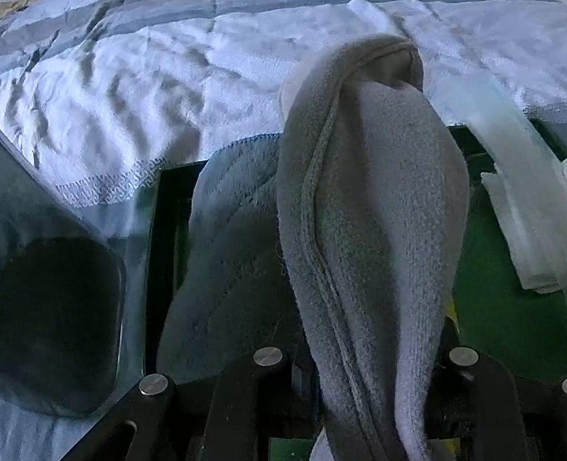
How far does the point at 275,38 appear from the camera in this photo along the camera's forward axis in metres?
0.388

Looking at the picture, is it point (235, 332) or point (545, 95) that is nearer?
point (235, 332)

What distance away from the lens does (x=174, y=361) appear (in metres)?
0.159

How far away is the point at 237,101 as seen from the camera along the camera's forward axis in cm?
32.3

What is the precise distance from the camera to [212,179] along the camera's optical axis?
0.210m

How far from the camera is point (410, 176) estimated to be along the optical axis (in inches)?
3.60

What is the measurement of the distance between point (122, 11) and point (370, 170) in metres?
0.624

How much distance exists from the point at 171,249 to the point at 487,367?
19.6cm

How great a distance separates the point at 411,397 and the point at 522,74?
0.375m

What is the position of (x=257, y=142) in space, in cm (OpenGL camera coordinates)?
(-1.5, 4.8, -20.9)

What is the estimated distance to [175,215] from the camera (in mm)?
246

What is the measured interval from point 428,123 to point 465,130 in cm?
15.7

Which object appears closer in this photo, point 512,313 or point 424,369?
point 424,369

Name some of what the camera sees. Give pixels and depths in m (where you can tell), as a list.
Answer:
- clear plastic bag [512,157]
- grey fleece cloth [371,206]: 0.090 m

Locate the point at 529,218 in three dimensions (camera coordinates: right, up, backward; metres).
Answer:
(0.141, 0.004, -0.188)

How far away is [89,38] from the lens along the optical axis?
0.468 m

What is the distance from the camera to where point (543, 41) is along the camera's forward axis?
0.352 meters

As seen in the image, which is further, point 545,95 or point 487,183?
point 545,95
